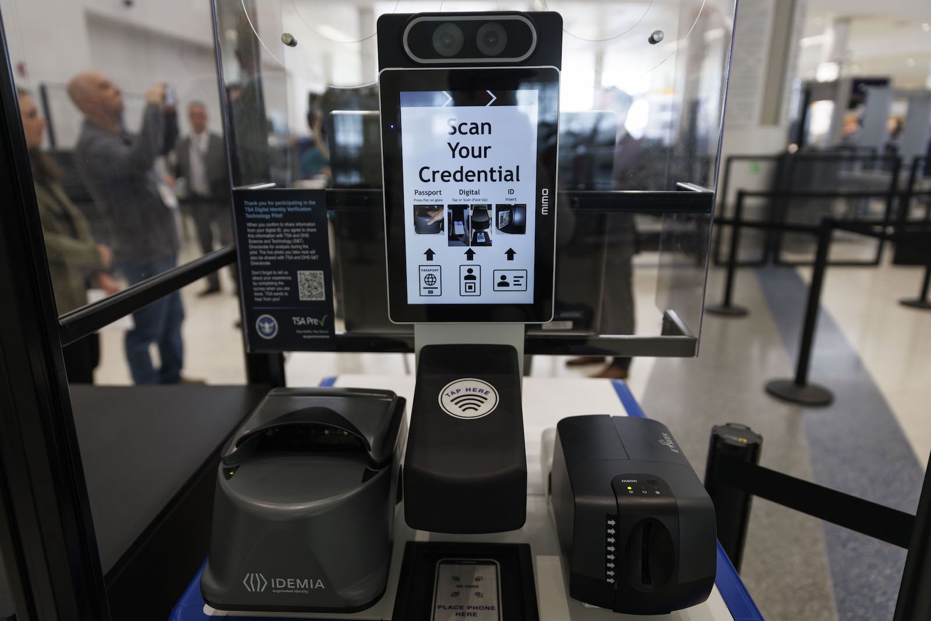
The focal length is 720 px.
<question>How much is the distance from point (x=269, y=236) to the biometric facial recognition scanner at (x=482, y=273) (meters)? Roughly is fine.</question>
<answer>The distance is about 0.24 m.</answer>
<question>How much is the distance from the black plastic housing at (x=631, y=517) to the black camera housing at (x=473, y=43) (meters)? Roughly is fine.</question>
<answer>The distance is about 0.44 m.</answer>
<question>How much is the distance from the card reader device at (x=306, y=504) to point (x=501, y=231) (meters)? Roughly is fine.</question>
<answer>The distance is about 0.31 m.</answer>
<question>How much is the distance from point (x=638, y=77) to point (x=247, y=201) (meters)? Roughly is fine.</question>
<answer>The distance is about 0.44 m.</answer>
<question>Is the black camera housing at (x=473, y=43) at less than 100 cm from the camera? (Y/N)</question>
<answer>Y</answer>
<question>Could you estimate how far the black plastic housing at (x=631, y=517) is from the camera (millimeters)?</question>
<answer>Somewhere near 576 mm.</answer>
